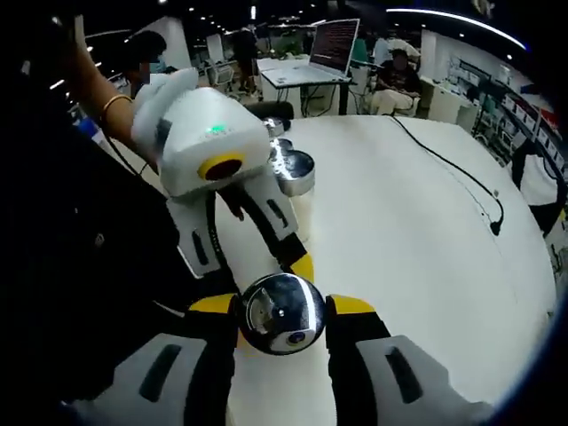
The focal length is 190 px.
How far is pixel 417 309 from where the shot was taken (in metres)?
0.18

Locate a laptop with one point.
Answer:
(333, 44)

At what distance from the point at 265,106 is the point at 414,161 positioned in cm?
87.8

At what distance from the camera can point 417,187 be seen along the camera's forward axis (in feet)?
1.03

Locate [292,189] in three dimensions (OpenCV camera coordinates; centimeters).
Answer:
(1.1, -2.2, 17.7)

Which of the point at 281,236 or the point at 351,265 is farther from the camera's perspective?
the point at 351,265

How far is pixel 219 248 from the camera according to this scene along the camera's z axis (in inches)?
5.44

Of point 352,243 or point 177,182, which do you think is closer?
point 177,182

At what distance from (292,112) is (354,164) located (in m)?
0.92

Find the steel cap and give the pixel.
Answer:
(282,312)

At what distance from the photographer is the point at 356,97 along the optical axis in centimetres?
165.5

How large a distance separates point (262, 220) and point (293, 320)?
8.4 cm

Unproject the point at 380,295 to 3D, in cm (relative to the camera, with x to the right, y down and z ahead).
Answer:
(12.8, 10.8, 20.0)

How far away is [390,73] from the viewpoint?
4.521 feet

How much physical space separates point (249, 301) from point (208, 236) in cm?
5.7

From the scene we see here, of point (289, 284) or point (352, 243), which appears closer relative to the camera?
point (289, 284)

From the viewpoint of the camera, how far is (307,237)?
261 millimetres

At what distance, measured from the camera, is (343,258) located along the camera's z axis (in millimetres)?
241

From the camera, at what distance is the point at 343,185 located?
13.03 inches
